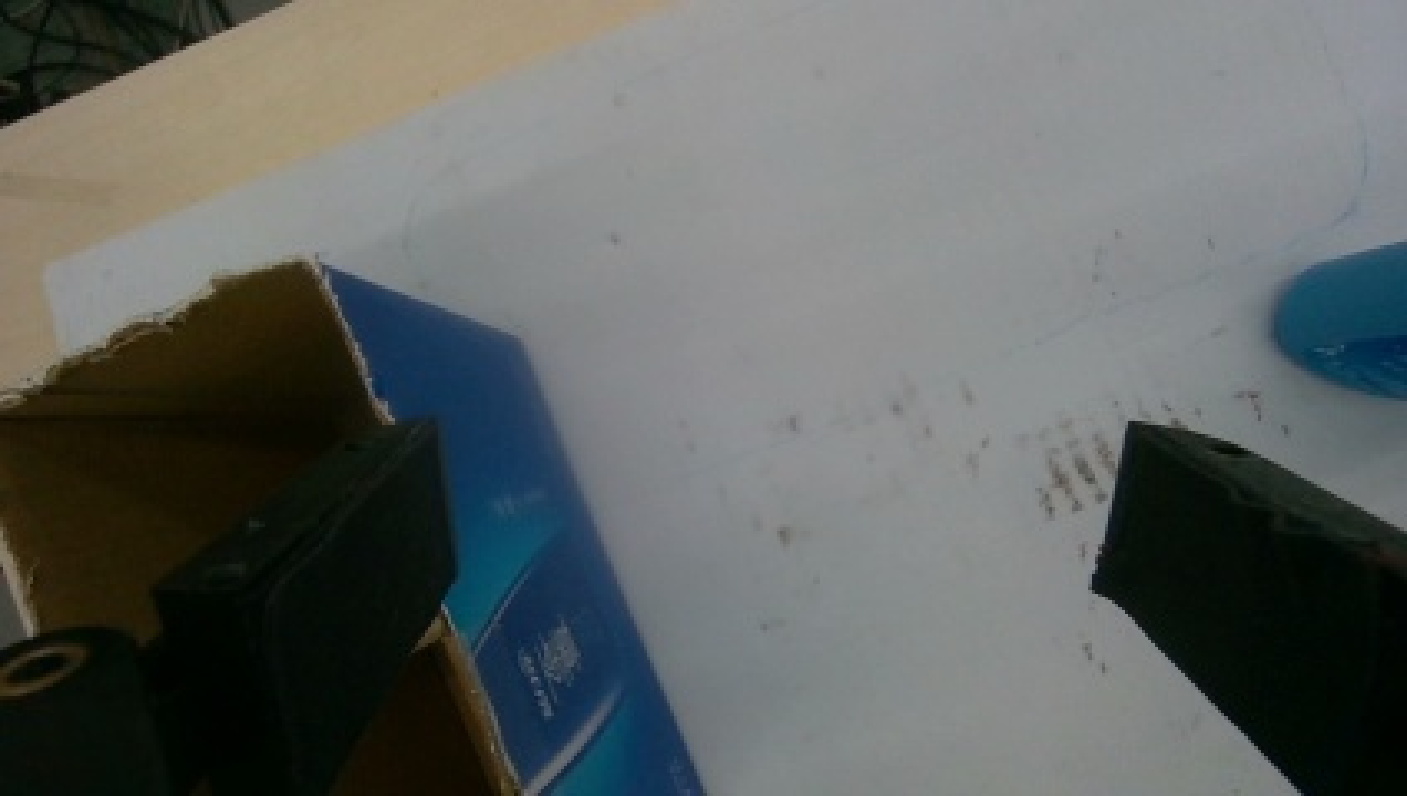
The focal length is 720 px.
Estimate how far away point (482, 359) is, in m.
0.265
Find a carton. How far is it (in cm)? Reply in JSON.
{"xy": [167, 422], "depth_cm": 23.4}
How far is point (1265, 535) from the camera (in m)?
0.065
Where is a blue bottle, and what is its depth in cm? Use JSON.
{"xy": [1342, 316], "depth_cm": 27.4}
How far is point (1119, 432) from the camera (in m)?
0.315
